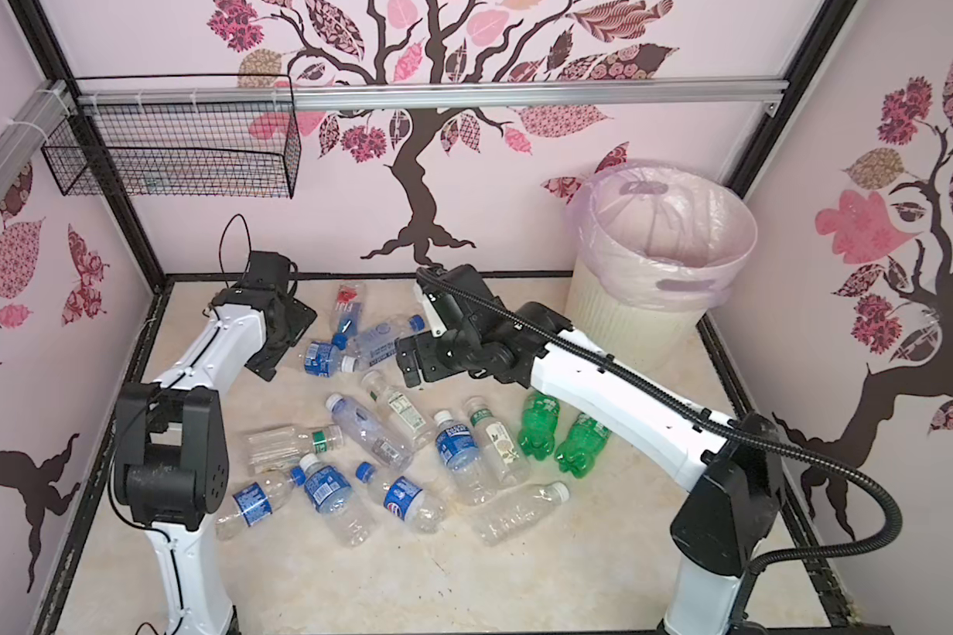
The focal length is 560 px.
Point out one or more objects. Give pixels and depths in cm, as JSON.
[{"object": "square clear bottle green ring", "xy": [274, 448], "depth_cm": 95.3}, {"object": "clear empty bottle white cap", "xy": [493, 521], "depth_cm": 88.1}]
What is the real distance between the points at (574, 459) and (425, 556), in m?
0.28
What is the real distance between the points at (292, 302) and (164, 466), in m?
0.43
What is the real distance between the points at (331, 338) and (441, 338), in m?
0.41
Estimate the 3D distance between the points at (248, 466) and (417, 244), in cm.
59.3
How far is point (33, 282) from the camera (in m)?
0.86
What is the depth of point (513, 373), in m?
0.60
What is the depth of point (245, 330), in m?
0.66
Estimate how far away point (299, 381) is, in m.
1.06
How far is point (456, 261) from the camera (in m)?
1.26
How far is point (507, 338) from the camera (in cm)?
57.6
